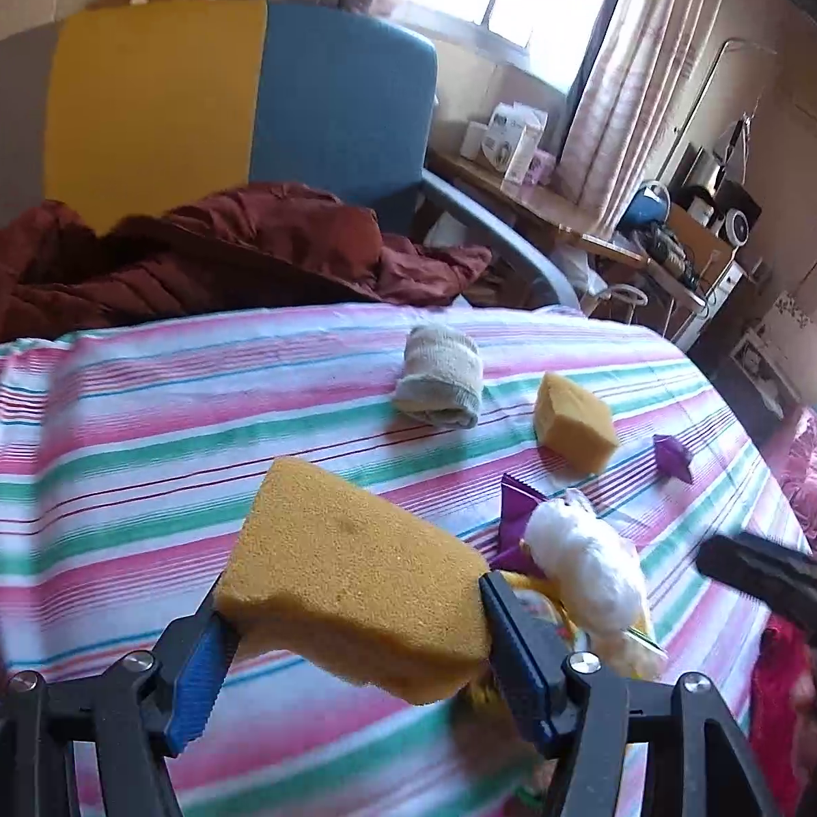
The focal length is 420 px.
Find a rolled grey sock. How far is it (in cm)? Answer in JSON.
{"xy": [440, 389], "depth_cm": 25.3}
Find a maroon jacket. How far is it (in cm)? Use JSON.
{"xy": [205, 255], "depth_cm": 33.9}
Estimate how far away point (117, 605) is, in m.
0.160
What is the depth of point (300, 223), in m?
0.375
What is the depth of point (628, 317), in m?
1.409
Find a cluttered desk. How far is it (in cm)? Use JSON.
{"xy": [574, 218], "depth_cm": 84.8}
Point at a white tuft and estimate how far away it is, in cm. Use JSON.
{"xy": [587, 572], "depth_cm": 16.1}
